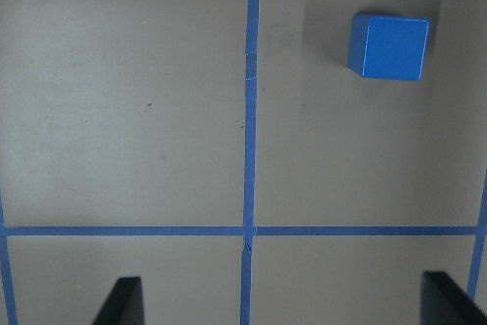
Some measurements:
- Tell me the distance between the camera and the blue block.
[1] 367 mm [2] 250 mm
- 1
- Give your best guess for how wide the blue block is.
[1] 32 mm [2] 62 mm
- 2
